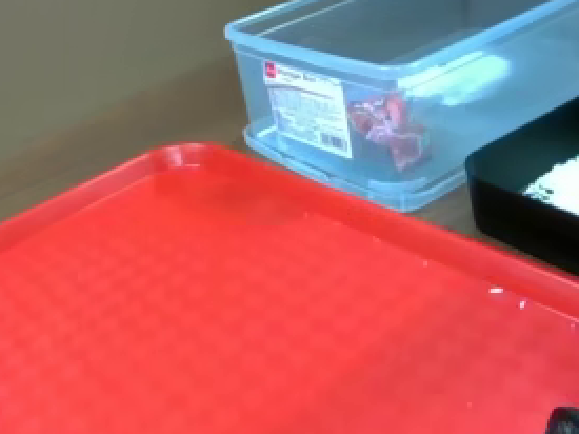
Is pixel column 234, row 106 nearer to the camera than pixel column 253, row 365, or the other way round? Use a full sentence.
Out of pixel column 253, row 365 and pixel column 234, row 106, closest to the camera is pixel column 253, row 365.

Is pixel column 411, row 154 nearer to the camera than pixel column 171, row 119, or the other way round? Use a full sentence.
Out of pixel column 171, row 119 and pixel column 411, row 154, closest to the camera is pixel column 411, row 154.

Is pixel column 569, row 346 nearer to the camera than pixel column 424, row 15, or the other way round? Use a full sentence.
Out of pixel column 424, row 15 and pixel column 569, row 346, closest to the camera is pixel column 569, row 346.

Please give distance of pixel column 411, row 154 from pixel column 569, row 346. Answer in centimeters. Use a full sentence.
The distance of pixel column 411, row 154 from pixel column 569, row 346 is about 15.8 cm.

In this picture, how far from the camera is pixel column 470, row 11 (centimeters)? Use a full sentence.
The picture puts pixel column 470, row 11 at a depth of 69.8 cm.

